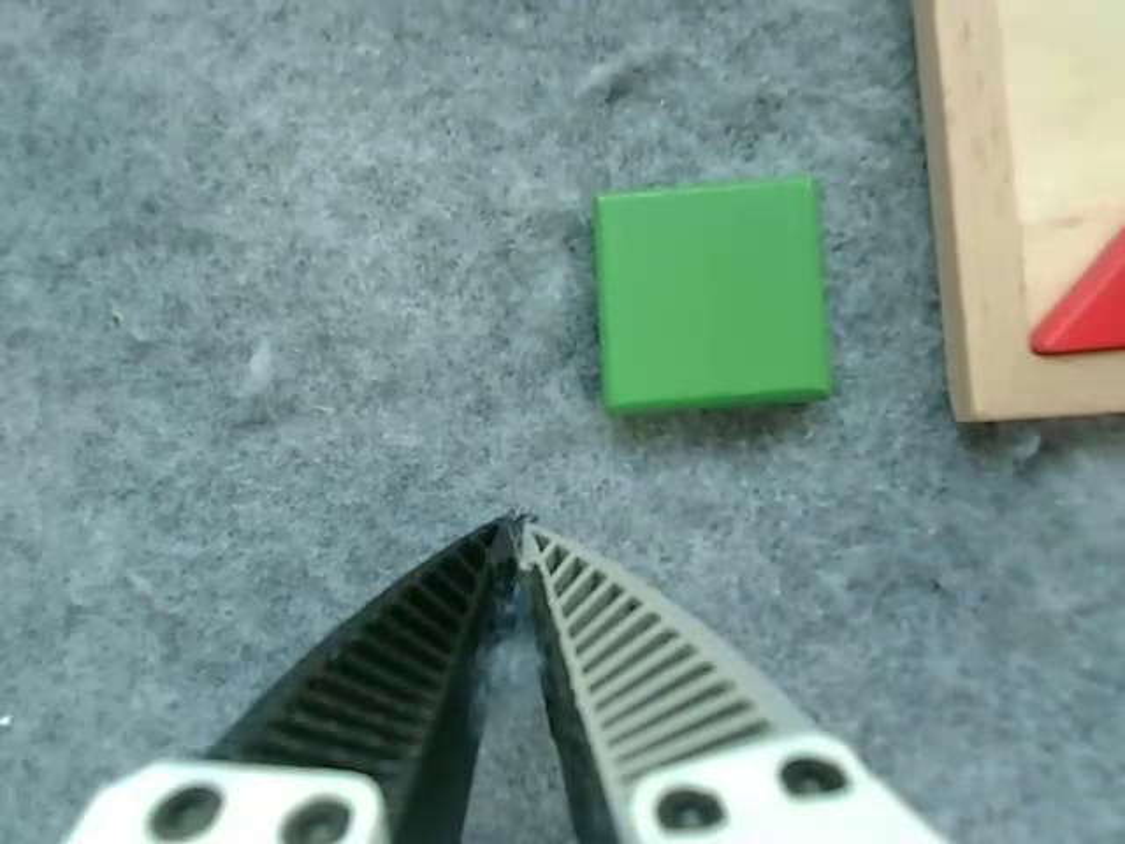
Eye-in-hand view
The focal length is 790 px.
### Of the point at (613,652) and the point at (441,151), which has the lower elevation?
the point at (441,151)

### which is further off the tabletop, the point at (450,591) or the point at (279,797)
the point at (279,797)

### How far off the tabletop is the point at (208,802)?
61 millimeters

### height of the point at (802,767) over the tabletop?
52 millimeters

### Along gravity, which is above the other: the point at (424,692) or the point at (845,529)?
the point at (424,692)

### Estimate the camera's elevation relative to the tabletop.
132 millimeters

